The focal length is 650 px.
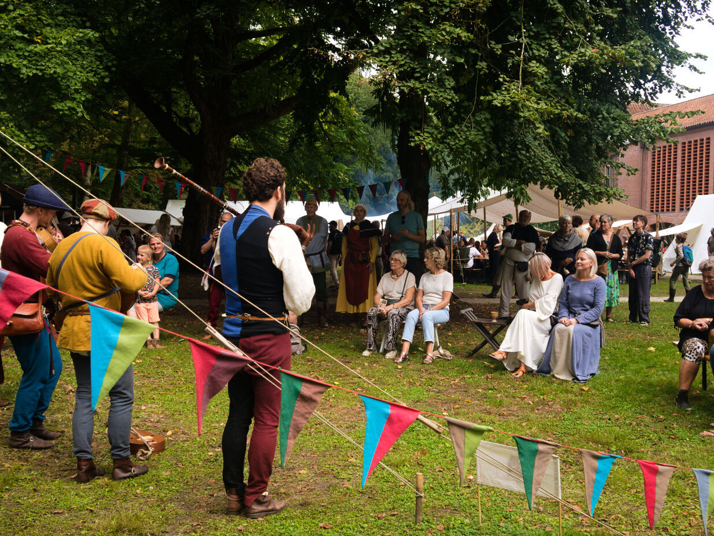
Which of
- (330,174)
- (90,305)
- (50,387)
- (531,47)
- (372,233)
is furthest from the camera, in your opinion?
(330,174)

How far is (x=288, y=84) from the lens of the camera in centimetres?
1700

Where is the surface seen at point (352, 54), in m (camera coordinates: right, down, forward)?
(-0.05, -2.79, 8.54)

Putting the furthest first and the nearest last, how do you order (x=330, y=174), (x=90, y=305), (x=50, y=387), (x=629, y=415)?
(x=330, y=174) > (x=629, y=415) > (x=50, y=387) > (x=90, y=305)

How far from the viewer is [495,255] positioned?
2017cm

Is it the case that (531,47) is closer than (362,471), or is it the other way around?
(362,471)

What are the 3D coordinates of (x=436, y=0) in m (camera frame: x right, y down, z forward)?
(0.98, -3.28, 7.97)

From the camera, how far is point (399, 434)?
3311 millimetres

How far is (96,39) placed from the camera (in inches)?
415

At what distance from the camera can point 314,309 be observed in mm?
11441

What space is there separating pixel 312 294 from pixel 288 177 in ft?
56.3

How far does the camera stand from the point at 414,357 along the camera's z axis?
26.9 ft

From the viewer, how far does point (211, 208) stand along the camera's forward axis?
1642 centimetres

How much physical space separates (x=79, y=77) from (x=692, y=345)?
8.67 meters

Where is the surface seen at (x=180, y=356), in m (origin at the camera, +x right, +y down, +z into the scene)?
(-2.18, 1.09, 8.05)

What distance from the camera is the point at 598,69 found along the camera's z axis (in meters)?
8.07

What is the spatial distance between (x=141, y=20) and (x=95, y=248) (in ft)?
35.1

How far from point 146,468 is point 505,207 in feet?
79.1

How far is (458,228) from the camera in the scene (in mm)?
24672

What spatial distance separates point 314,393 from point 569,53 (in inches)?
247

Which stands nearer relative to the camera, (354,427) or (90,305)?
(90,305)

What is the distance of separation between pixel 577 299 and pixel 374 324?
8.35 ft
